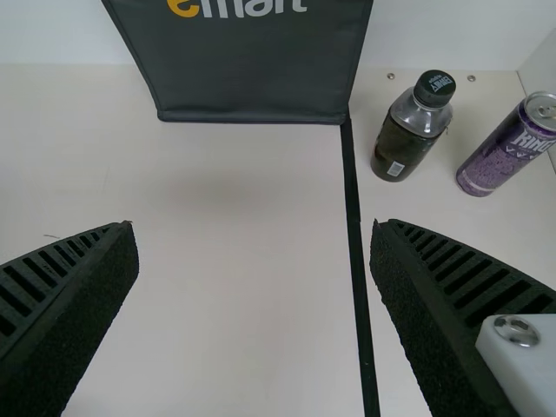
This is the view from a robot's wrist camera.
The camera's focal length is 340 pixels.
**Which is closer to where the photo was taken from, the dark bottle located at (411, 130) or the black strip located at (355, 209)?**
the dark bottle

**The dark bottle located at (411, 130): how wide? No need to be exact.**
7 centimetres

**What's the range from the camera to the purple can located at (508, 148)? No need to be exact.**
40 centimetres

